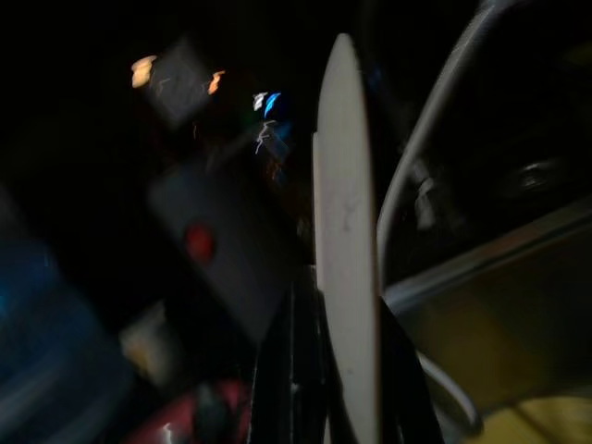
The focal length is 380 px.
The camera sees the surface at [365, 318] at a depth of 6.1 centimetres.
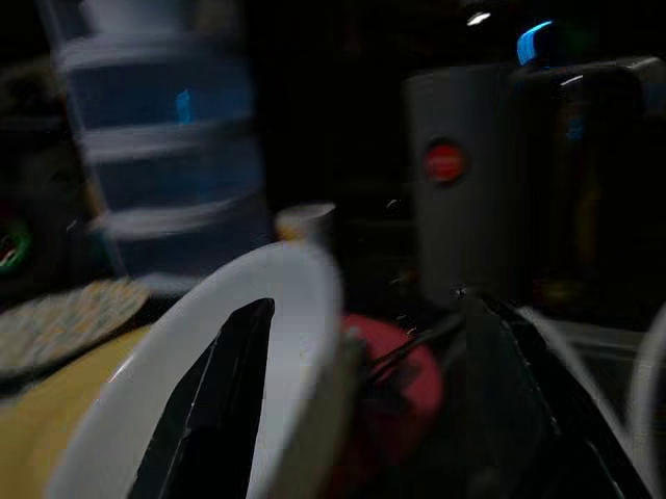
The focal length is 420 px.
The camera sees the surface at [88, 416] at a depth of 19.4 centimetres.
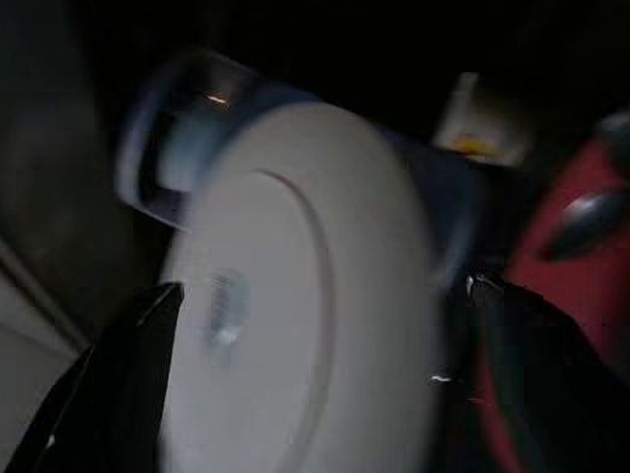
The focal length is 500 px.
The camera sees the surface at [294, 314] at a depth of 20.1 centimetres.
